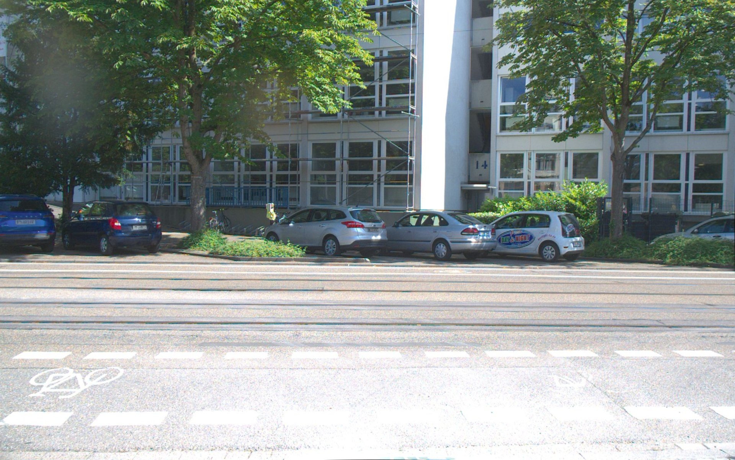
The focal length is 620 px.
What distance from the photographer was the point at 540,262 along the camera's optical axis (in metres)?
17.8

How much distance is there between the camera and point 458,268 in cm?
1560

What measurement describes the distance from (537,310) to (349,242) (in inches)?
355

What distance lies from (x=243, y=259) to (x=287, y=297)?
6713 mm

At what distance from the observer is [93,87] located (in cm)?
1888

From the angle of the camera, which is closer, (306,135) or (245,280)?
(245,280)

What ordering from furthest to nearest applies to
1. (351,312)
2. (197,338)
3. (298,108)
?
(298,108) → (351,312) → (197,338)

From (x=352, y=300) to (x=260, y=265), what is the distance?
21.9 feet

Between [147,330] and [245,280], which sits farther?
[245,280]

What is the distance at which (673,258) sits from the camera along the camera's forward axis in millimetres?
18130

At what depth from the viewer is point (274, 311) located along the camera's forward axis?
889 centimetres

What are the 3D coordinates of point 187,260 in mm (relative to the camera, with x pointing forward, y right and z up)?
(16576, -5007, -866)

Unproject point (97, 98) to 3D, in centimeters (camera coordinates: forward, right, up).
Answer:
(1988, -887, 392)

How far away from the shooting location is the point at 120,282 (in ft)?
38.4

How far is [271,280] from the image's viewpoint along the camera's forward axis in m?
12.4

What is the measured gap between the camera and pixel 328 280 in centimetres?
1246

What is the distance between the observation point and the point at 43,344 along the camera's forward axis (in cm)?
683

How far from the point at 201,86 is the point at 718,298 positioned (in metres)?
18.3

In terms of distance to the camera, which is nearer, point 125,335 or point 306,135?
point 125,335

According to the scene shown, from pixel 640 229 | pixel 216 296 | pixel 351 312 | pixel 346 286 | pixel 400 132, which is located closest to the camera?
pixel 351 312

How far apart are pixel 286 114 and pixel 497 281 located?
17.9 meters

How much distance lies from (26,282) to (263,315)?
5.84 meters

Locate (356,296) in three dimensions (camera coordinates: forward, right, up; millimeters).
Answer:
(10243, -280, -1110)
